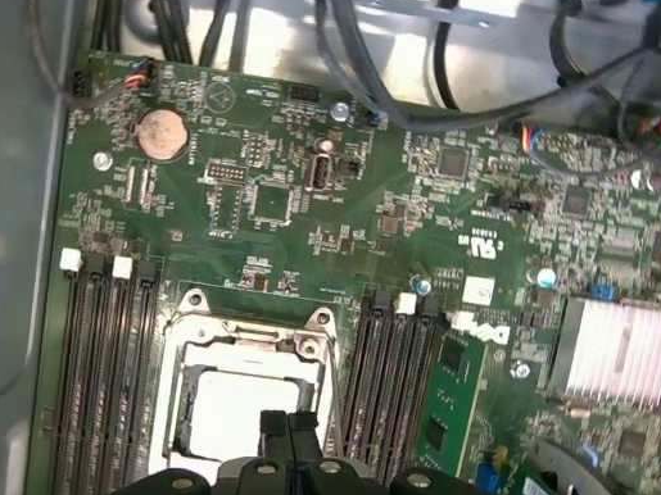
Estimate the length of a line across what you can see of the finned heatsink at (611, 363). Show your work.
Physical span: about 4.2 cm
Opposite edges: (606, 399), (620, 305)
Span in pixels = sqrt((620 - 606)^2 + (399 - 305)^2) = 95 px
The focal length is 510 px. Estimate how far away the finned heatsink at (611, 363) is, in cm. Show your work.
Depth = focal length * physical span / span in pixels = 510 * 4.2 / 95 = 22.5 cm
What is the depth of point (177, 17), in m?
0.215
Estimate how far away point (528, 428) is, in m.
0.232
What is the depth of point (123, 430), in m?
0.222
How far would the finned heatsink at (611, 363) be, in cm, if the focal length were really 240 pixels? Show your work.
Depth = focal length * physical span / span in pixels = 240 * 4.2 / 95 = 10.6 cm
